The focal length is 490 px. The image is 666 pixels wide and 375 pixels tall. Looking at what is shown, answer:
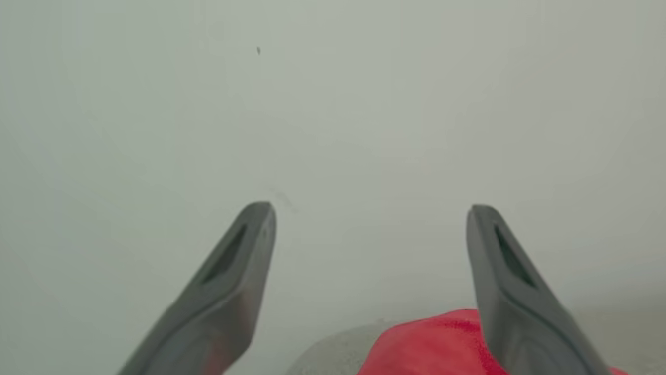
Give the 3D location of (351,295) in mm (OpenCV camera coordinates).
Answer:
(22, 139, 622)

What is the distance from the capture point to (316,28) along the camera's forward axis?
52.0 cm

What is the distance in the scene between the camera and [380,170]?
22.59 inches

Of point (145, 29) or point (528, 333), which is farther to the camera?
point (145, 29)

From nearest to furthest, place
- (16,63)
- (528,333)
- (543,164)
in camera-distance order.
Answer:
(528,333)
(16,63)
(543,164)

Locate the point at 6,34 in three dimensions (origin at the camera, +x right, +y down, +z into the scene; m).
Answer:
(-0.319, -0.150, 0.497)

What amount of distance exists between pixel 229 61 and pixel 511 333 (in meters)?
0.491

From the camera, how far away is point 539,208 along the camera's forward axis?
60.6cm

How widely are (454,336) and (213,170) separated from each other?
1.102 ft

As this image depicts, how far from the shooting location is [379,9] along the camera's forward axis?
519mm

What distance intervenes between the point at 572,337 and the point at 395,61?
0.494 metres

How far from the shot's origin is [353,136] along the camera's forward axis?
55.8 cm

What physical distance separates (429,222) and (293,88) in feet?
0.763

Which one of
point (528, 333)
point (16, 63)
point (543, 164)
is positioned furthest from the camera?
point (543, 164)

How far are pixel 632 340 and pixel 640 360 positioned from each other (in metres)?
0.031

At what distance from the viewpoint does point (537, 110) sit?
0.565 meters

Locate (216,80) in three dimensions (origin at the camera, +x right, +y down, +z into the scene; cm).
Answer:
(-12.3, -11.3, 52.8)

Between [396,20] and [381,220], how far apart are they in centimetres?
23.4

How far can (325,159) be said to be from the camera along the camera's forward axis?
0.565 metres

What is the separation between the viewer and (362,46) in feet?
1.735

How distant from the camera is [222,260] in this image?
93 mm

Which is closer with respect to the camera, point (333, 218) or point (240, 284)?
point (240, 284)

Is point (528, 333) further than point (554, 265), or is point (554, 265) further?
point (554, 265)
